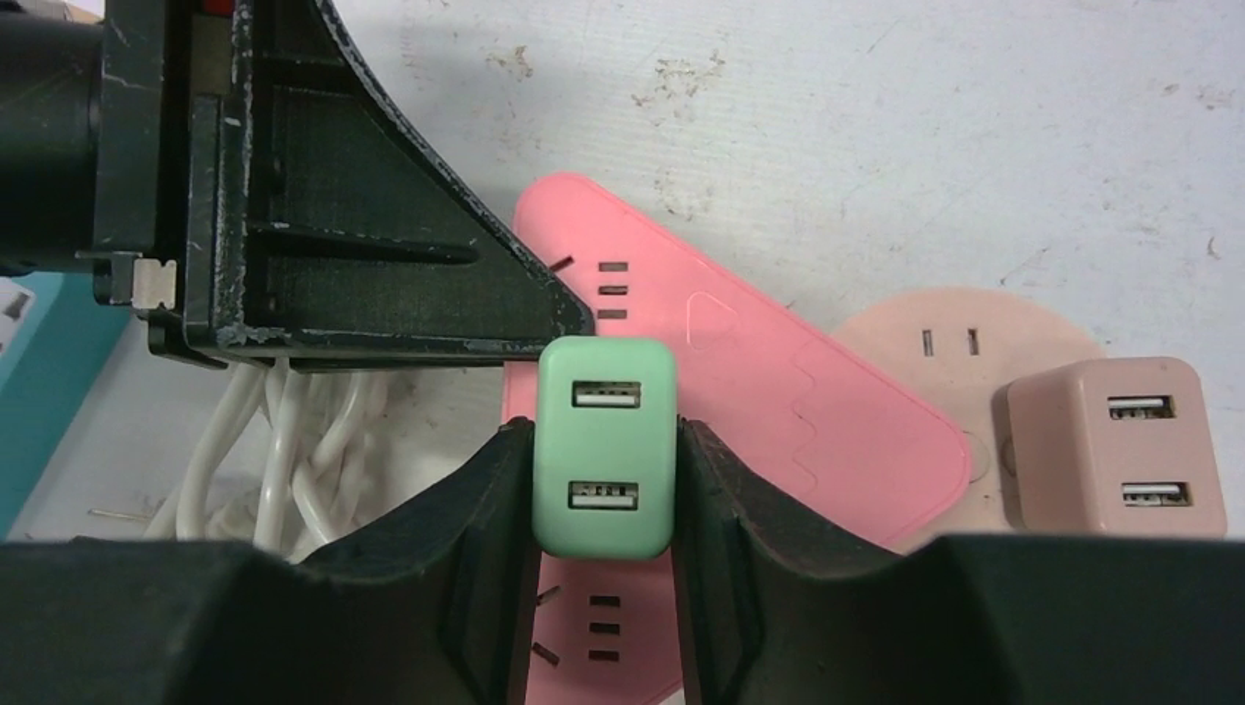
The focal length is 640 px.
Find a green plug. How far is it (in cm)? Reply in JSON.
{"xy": [605, 445], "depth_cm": 11.2}
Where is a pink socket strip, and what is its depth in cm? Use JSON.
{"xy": [778, 413], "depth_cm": 15.5}
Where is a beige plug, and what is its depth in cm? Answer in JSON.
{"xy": [1109, 448], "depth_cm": 14.4}
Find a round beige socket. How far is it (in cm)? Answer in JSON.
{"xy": [940, 345], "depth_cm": 18.5}
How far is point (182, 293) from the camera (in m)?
0.121
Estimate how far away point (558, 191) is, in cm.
17.2
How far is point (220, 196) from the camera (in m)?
0.122
